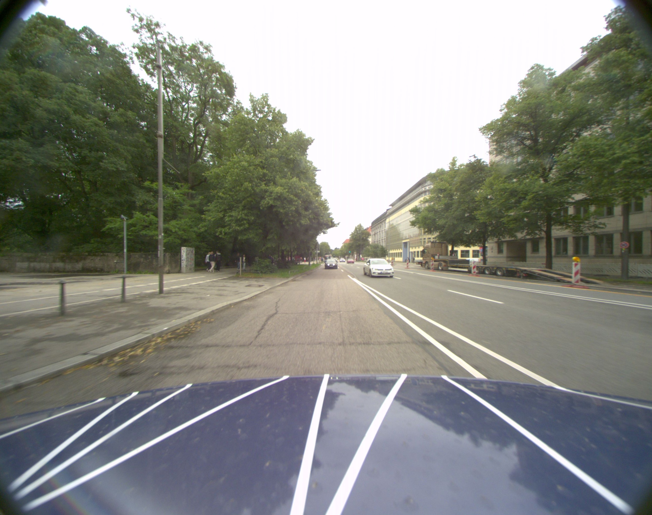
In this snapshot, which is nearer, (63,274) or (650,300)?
(650,300)

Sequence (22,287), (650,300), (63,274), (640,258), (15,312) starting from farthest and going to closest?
1. (640,258)
2. (63,274)
3. (22,287)
4. (15,312)
5. (650,300)

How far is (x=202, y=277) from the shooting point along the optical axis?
16.2 m

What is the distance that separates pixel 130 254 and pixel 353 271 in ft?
63.7

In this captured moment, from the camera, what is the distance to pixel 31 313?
6.04m

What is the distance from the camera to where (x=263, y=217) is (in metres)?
18.6

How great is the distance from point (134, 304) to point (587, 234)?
3631cm

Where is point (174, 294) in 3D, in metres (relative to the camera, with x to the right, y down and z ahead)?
(-6.27, 1.42, 9.41)

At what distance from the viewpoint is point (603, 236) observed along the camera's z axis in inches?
861

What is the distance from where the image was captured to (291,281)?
16.0 metres

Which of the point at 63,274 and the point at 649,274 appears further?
the point at 63,274

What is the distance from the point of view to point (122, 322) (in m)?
5.60

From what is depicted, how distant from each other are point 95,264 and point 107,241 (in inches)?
103

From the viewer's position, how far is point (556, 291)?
9.98m

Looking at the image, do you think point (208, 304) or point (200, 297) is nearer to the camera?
point (208, 304)

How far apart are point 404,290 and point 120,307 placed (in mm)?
10708

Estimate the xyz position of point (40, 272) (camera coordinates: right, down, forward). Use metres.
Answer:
(-20.49, 0.90, 16.36)

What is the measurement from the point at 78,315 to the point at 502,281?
752 inches

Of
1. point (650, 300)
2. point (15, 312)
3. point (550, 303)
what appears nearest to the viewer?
point (650, 300)

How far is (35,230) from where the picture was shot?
809 inches

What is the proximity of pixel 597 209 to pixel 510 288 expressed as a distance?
18.9 metres

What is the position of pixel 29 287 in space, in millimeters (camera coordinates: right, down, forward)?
(-13158, 1189, 10126)

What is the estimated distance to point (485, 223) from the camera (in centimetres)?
2546
